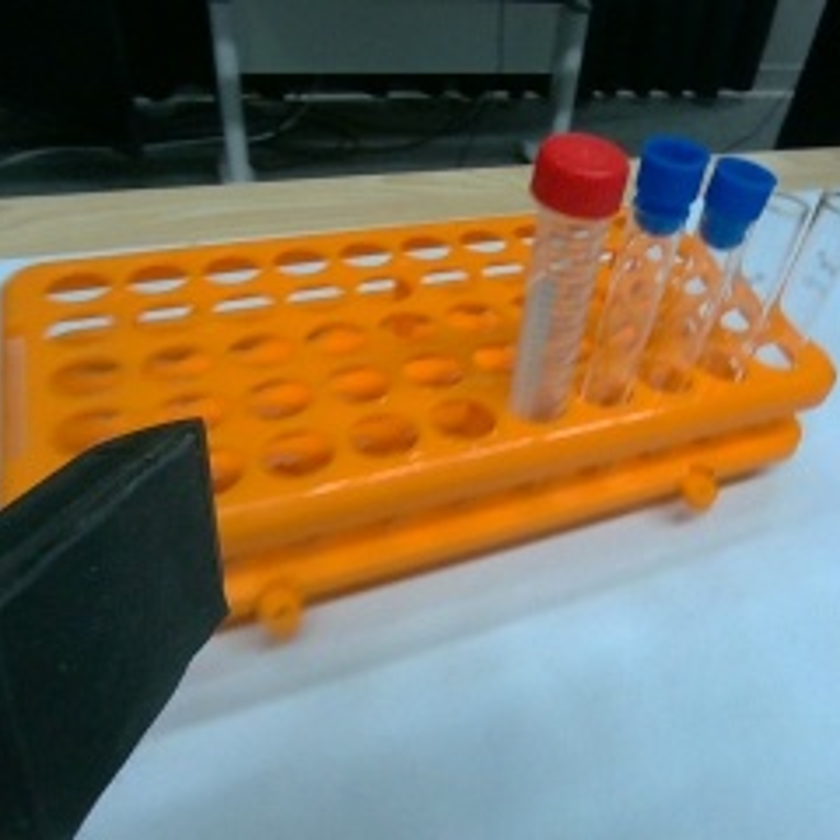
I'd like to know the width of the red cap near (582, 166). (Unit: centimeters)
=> Somewhere near 1.9 cm.
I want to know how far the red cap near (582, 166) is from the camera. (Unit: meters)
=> It's about 0.164 m away.
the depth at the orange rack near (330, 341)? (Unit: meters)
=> That's 0.231 m.
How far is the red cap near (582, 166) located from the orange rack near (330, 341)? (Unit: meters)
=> 0.103 m or so.
